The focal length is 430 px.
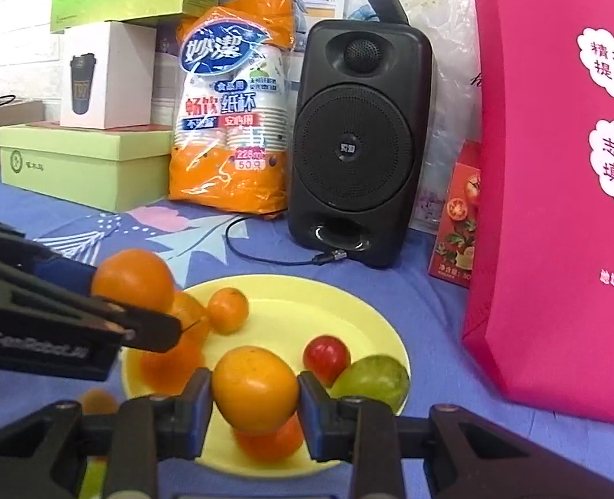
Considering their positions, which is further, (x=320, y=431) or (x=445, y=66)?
(x=445, y=66)

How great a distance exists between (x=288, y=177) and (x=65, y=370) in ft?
1.34

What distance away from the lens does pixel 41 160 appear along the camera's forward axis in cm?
49.2

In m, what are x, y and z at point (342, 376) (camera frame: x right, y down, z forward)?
(0.022, 0.073, 0.240)

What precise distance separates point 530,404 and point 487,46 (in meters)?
0.30

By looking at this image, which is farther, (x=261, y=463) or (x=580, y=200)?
(x=580, y=200)

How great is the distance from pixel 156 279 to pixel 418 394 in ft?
0.59

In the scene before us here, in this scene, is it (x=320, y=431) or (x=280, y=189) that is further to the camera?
(x=280, y=189)

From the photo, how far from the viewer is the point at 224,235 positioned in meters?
0.44

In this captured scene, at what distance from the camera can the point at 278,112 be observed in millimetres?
475

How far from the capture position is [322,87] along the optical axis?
1.250ft

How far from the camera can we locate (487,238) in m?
0.29

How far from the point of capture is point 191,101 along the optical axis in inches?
18.57

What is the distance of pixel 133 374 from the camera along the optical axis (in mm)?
236

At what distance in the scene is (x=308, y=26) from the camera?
0.48 meters

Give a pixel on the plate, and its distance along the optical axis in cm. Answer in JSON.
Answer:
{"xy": [306, 310], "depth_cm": 33.6}

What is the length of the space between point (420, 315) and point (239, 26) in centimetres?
37.2

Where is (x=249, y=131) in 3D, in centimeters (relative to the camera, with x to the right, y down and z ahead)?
(-6.3, -13.4, 46.7)
